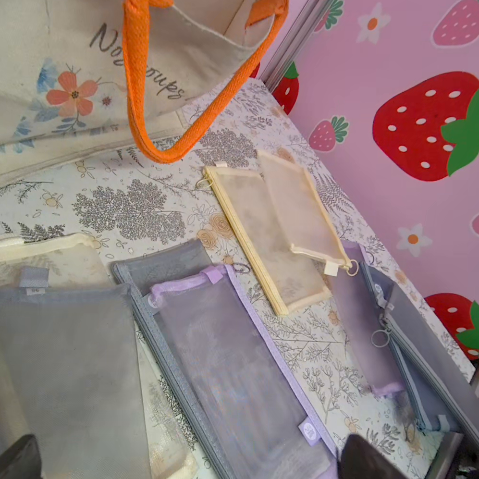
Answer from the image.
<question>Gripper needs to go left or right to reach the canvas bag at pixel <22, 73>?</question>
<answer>left</answer>
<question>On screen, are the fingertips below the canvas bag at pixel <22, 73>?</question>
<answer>yes</answer>
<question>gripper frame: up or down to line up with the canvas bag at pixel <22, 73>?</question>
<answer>up</answer>
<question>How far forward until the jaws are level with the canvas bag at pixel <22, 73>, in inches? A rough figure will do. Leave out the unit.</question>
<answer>8</answer>
